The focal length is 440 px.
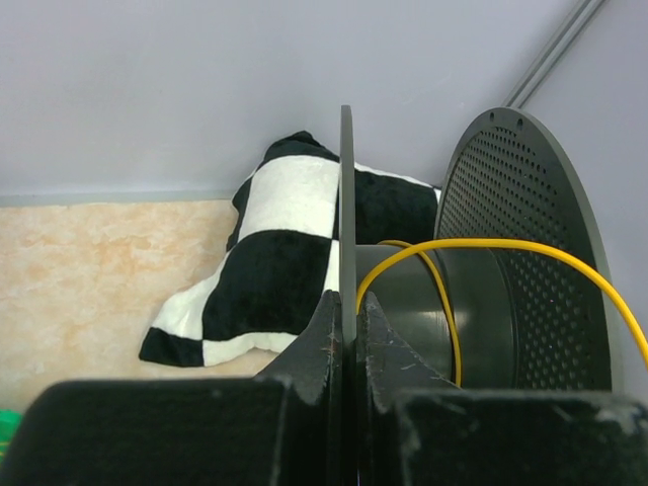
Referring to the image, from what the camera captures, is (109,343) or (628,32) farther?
(628,32)

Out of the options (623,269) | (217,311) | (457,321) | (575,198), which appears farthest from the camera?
(623,269)

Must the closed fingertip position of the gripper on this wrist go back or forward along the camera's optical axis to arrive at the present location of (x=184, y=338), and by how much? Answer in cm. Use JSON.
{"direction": "forward", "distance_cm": 43.4}

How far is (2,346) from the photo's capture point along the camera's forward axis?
55.4 cm

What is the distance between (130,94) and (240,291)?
1.038 feet

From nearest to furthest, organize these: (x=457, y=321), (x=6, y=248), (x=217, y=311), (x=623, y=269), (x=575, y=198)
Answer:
(x=575, y=198)
(x=457, y=321)
(x=217, y=311)
(x=6, y=248)
(x=623, y=269)

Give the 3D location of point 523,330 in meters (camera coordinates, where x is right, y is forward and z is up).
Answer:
(0.069, 0.147, -0.030)

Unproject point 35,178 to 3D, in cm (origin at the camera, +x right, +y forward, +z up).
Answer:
(-43.3, 68.3, 9.7)

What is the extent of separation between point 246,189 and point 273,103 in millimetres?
146

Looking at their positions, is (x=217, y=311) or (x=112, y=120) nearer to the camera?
(x=217, y=311)

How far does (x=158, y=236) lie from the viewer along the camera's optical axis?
2.330 feet

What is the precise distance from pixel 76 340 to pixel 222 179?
0.355m

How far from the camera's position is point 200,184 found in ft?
2.609

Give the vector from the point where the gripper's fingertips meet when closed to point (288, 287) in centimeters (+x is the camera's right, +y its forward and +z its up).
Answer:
(-5.5, 41.5, -3.7)

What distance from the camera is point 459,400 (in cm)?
3.3

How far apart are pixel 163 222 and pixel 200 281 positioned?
126 mm

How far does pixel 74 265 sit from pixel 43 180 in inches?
6.10

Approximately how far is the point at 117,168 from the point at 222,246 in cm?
20.5

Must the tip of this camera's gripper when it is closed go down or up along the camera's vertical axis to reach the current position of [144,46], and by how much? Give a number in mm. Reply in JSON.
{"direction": "up", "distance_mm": 271}

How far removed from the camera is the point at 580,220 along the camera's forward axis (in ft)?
0.394

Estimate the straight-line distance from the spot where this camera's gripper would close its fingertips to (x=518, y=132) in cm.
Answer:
8.5

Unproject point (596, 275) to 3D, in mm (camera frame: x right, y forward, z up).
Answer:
(73, 111, -9)

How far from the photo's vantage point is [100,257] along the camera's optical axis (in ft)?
2.166

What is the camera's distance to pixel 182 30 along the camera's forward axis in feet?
1.877

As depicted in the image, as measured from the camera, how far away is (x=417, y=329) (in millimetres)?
166

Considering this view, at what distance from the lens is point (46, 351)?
565mm
